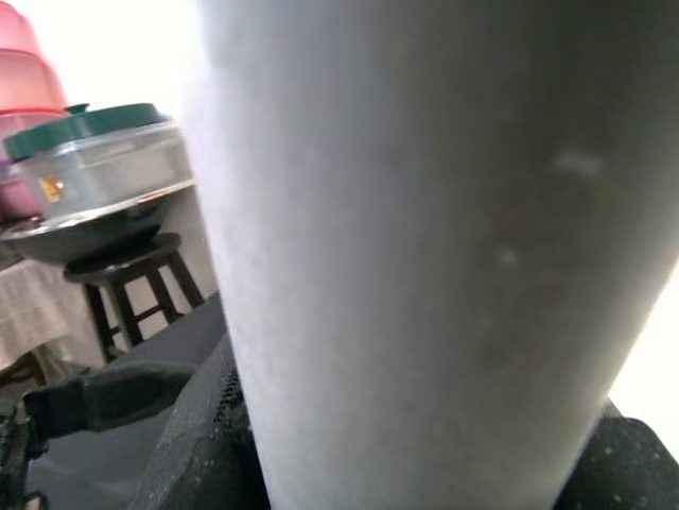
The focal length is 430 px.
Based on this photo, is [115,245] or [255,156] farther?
[115,245]

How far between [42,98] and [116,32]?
8.62 inches

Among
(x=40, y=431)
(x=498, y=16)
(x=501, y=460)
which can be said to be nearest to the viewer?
(x=498, y=16)

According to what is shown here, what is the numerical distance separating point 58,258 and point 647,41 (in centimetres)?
90.4

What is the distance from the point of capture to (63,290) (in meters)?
0.933

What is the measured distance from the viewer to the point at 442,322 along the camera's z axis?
0.047 m

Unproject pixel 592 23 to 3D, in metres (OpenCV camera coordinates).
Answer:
(0.021, -0.019, 0.036)

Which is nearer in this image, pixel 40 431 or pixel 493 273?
pixel 493 273

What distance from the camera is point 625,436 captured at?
0.066 m

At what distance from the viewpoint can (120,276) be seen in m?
0.787

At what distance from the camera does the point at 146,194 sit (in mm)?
809

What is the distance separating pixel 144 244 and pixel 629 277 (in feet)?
2.945

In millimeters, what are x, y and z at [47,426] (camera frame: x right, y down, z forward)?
(-145, 87, 213)

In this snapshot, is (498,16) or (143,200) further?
(143,200)

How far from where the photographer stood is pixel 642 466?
0.063 meters

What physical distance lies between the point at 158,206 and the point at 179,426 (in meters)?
0.837

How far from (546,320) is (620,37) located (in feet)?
0.093

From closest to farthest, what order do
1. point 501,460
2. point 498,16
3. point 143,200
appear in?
point 498,16
point 501,460
point 143,200

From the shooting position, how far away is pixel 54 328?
0.928 m

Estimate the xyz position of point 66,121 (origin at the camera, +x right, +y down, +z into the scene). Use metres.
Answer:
(-0.453, -0.214, 0.710)

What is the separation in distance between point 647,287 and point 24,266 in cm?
107.1

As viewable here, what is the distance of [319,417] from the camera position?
58mm

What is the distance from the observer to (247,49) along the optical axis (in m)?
0.041
